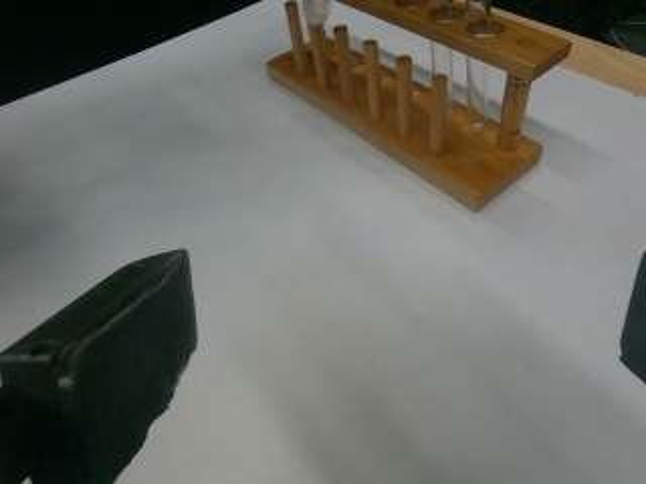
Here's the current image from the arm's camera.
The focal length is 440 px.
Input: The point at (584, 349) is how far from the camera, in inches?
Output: It's about 8.1 inches away.
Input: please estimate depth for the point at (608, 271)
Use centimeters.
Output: 22.9 centimeters, roughly.
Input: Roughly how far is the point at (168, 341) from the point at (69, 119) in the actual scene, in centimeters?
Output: approx 40.0 centimeters
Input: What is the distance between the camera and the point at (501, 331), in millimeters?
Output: It's about 218 millimeters away.
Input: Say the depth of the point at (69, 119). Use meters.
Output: Its depth is about 0.405 meters.
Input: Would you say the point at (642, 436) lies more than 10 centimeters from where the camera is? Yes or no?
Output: Yes
